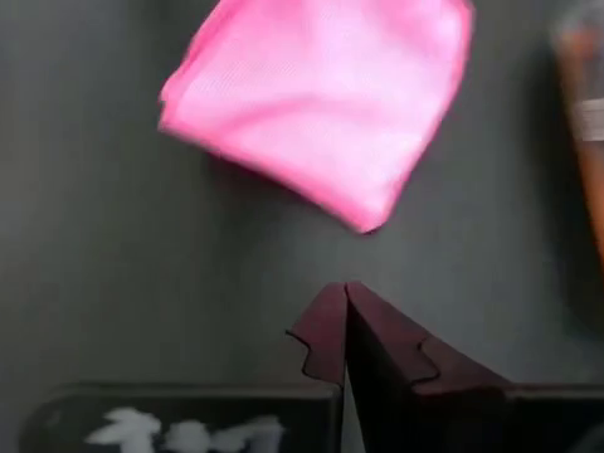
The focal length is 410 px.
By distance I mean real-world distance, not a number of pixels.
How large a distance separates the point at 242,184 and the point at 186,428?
0.225 metres

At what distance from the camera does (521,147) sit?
0.252 meters

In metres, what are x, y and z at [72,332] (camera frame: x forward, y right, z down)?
(0.234, -0.133, 0.061)

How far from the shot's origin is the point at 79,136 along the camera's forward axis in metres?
0.270

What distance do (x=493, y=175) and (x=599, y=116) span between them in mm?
61

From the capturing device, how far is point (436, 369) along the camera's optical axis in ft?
0.200

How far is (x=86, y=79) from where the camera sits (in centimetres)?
28.2

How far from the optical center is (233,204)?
9.87 inches

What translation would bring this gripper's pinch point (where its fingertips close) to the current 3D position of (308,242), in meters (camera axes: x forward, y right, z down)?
(0.133, -0.007, -0.010)

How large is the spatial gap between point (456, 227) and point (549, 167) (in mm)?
70

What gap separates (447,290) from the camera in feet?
0.754

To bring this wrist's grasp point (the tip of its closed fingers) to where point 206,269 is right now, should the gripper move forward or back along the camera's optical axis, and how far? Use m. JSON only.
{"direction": "forward", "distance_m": 0.131}

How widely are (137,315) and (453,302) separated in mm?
180

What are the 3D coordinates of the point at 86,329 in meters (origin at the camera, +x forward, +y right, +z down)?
(0.235, -0.125, 0.059)

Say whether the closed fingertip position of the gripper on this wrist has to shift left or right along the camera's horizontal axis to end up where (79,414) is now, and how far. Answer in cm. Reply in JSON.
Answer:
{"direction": "left", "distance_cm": 3.0}

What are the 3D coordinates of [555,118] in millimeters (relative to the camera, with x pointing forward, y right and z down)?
(256, 160, -68)

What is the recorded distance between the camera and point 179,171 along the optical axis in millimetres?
259

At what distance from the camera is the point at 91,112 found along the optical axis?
275 mm

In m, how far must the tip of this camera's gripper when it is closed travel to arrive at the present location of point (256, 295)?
0.133

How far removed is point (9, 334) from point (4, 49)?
20.3 centimetres

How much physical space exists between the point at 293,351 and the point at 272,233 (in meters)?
0.180

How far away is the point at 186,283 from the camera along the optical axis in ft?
0.785
